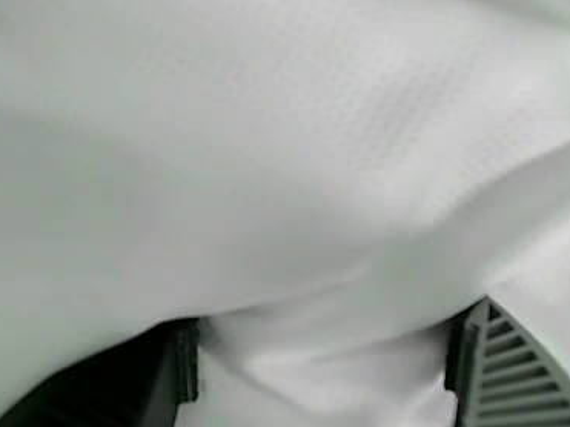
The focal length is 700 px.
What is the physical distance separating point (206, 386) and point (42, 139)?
6.2cm

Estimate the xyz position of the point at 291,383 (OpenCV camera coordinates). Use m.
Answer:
(0.001, 0.037, 0.152)

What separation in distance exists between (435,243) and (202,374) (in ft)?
0.182

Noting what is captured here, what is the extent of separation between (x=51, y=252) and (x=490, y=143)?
87 millimetres

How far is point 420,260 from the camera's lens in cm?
14.3

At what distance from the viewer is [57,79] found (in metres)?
0.125

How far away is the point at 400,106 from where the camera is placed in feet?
0.429

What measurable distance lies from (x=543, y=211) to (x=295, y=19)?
0.065 meters

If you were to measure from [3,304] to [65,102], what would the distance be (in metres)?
0.043

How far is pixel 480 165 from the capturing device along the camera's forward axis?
0.139 m

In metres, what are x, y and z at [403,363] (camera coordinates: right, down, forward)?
(0.025, 0.032, 0.153)

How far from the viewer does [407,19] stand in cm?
12.6

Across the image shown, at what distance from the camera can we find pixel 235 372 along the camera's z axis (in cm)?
15.0

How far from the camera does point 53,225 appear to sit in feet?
0.430

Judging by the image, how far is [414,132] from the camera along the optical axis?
0.134 m

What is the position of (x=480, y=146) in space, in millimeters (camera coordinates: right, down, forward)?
(37, -13, 137)

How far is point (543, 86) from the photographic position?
13.6cm

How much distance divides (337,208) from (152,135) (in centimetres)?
3.8
